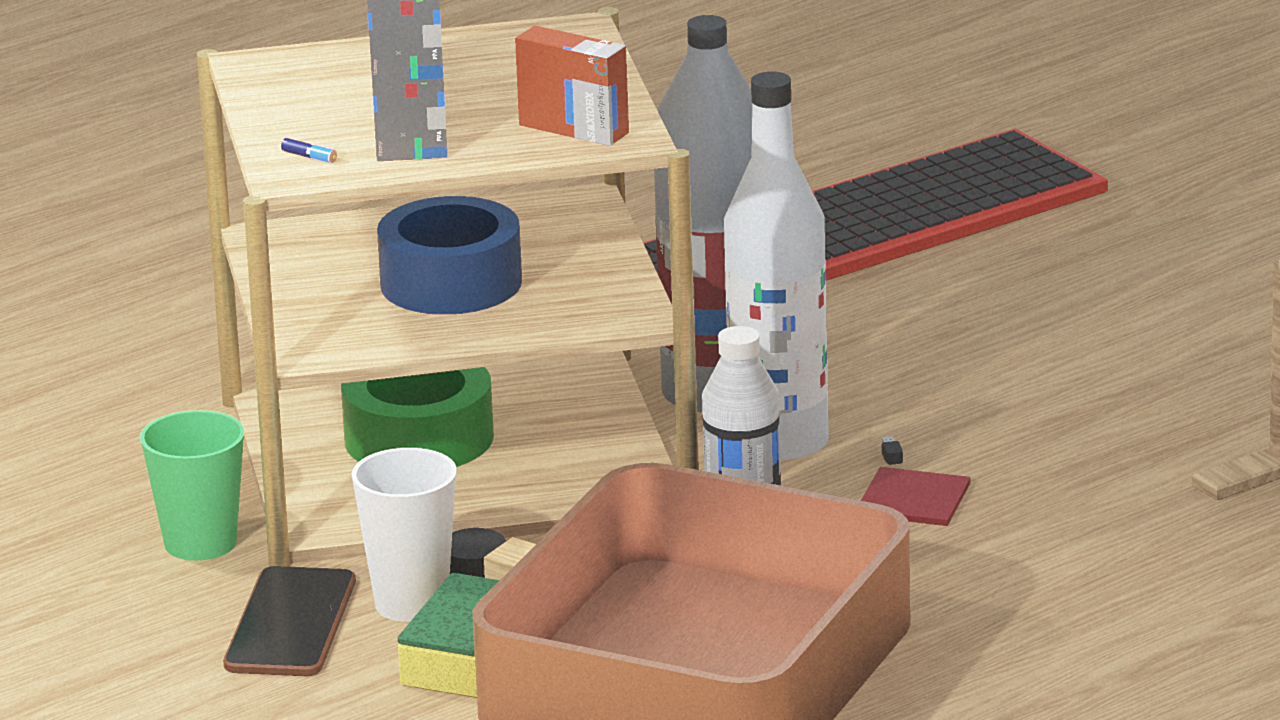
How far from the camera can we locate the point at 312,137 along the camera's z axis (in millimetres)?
4086

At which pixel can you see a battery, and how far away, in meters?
[308, 150], 4.046 meters

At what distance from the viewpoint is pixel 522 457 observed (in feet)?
13.927

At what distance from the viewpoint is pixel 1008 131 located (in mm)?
4746

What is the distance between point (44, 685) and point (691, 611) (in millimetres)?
470

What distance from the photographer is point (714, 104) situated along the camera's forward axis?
13.846ft

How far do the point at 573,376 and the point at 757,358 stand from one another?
31.0cm

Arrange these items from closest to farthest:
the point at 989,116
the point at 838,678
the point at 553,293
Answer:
the point at 838,678 < the point at 553,293 < the point at 989,116

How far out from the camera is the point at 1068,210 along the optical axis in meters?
4.634

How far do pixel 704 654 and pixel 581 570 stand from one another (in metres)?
0.120

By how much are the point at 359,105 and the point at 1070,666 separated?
68.2cm

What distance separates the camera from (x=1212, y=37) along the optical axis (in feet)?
16.231

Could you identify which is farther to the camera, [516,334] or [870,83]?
[870,83]

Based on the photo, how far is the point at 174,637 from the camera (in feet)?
13.228

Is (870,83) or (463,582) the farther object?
(870,83)

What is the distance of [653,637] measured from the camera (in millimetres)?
4003

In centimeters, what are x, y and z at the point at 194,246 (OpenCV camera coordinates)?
(-37.1, -9.4, 462.5)

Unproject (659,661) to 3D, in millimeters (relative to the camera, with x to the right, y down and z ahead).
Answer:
(14, 216, 3972)
